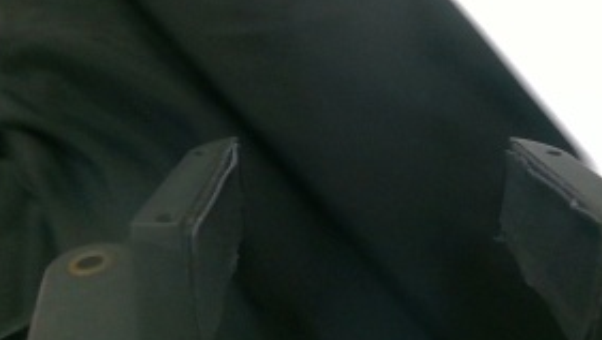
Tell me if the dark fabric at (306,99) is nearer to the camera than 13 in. yes
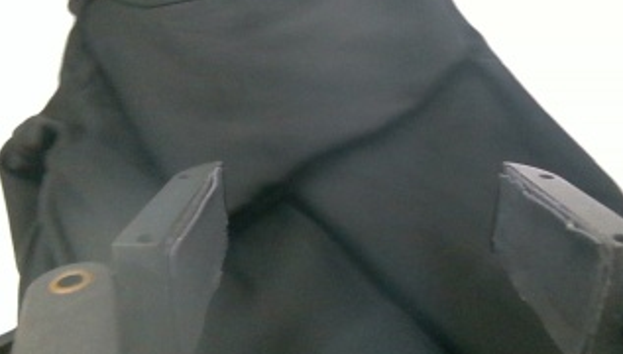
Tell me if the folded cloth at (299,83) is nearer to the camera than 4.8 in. no
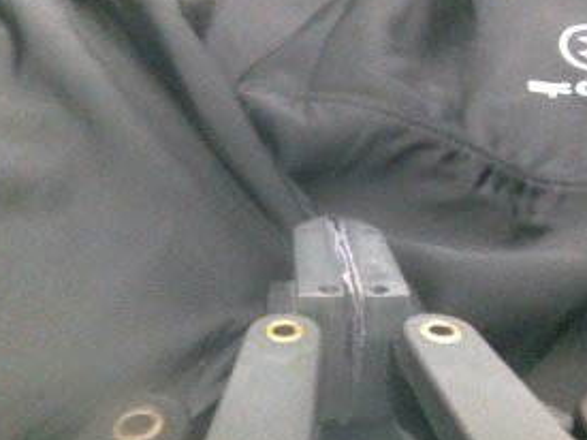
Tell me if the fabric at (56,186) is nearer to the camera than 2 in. no
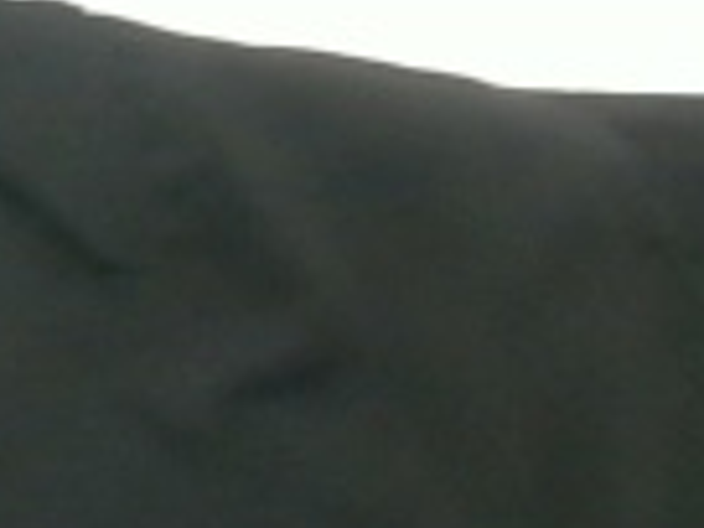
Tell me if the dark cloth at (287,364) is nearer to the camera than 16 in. yes
